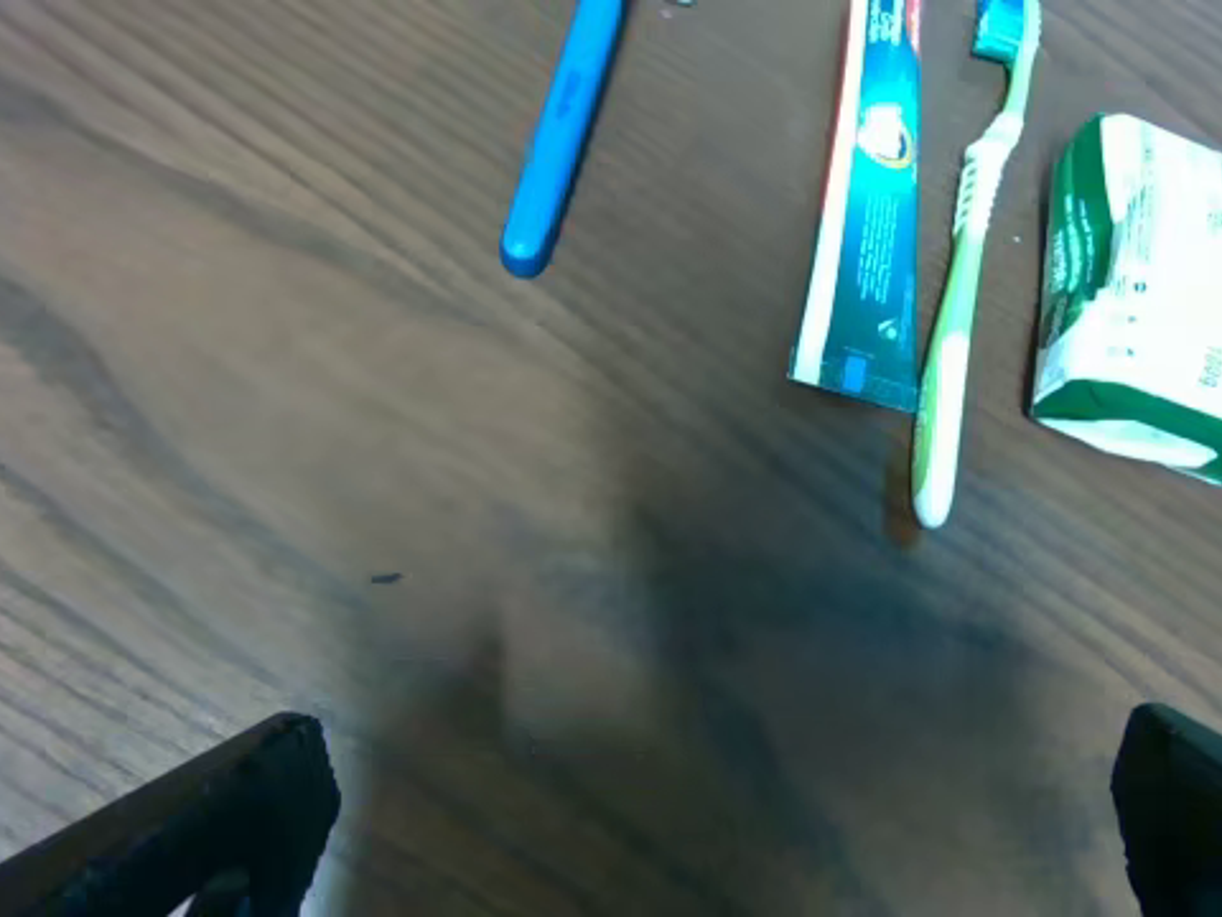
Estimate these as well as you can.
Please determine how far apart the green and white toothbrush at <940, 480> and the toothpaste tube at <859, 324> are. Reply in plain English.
I'd say 4.2 cm.
